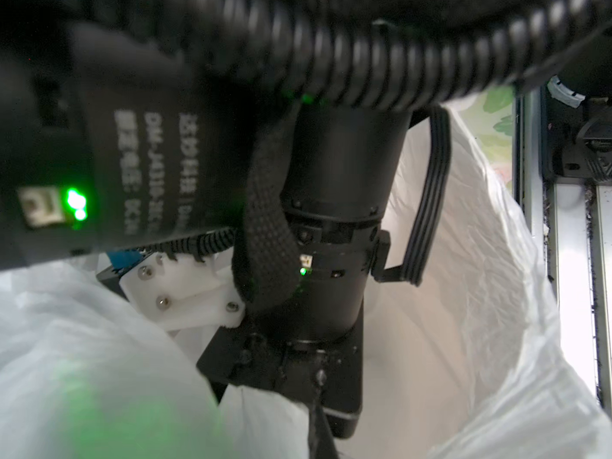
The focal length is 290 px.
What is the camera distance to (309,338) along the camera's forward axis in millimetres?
126

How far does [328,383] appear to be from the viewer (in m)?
0.114

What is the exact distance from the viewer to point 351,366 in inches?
4.75

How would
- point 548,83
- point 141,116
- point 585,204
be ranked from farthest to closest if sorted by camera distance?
point 548,83
point 585,204
point 141,116

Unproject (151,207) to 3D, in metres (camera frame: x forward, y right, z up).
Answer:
(0.061, -0.033, 0.004)

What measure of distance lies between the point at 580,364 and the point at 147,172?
29.4cm

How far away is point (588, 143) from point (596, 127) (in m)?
0.016

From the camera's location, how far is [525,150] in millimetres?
275

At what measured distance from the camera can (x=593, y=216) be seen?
0.787 feet

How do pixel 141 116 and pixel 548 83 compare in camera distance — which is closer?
pixel 141 116

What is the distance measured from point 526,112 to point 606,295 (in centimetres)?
16.9

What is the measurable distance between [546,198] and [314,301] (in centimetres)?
25.4

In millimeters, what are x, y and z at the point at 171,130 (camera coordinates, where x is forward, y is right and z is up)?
(58, -26, 18)

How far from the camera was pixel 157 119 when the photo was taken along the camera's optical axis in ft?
0.183

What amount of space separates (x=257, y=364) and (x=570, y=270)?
0.843 ft

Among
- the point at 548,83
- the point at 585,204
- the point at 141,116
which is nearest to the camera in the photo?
the point at 141,116

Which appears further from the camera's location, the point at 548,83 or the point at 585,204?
the point at 548,83

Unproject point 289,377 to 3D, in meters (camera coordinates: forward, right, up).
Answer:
(0.117, -0.007, -0.058)

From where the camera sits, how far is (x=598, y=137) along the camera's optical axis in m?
0.252

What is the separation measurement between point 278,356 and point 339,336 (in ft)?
0.094

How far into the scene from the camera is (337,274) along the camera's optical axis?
4.45 inches

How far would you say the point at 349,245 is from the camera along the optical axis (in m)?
0.109
